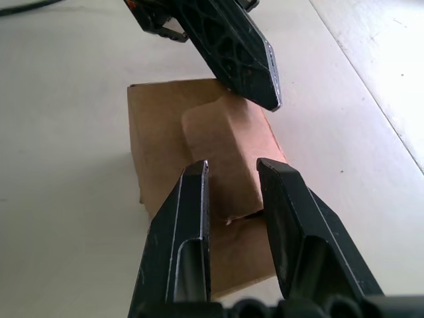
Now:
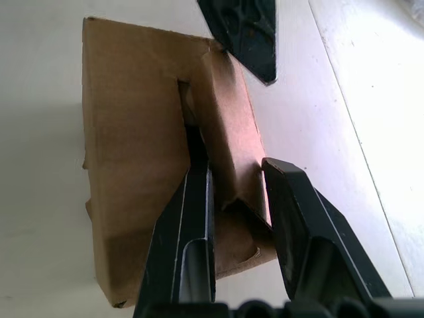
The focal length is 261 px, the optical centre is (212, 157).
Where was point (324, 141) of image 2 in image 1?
[358, 141]
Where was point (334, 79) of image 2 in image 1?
[358, 79]
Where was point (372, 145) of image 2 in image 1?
[414, 135]
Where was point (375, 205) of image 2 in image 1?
out of view
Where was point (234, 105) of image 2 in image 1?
[251, 130]
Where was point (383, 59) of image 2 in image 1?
[411, 44]
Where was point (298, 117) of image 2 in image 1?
[326, 124]
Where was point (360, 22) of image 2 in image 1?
[376, 15]
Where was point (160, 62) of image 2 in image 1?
[188, 111]
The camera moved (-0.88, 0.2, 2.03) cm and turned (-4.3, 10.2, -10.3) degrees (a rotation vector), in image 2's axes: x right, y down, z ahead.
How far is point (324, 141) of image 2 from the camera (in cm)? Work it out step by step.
Match in image 1: (358, 141)
Lens distortion: small
Corrected for the turn = (358, 141) rotated by (4.3, -10.2, 10.3) degrees = (305, 144)
Parallax in x = 305 - 324 = -19 px
Pixels from centre = 305 - 212 = 93 px
Depth = (focal length * move right - pixels from centre * move ahead) / parallax = (261 * (-0.88) - 93 * 2.03) / (-19) = (-229.68 - 188.79) / (-19) = -418.47 / (-19) = 22.0 cm
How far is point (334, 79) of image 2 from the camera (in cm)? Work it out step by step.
Match in image 1: (358, 79)
Lens distortion: small
Corrected for the turn = (358, 79) rotated by (4.3, -10.2, 10.3) degrees = (317, 87)
Parallax in x = 317 - 334 = -17 px
Pixels from centre = 317 - 212 = 105 px
Depth = (focal length * move right - pixels from centre * move ahead) / parallax = (261 * (-0.88) - 105 * 2.03) / (-17) = (-229.68 - 213.15) / (-17) = -442.83 / (-17) = 26.0 cm
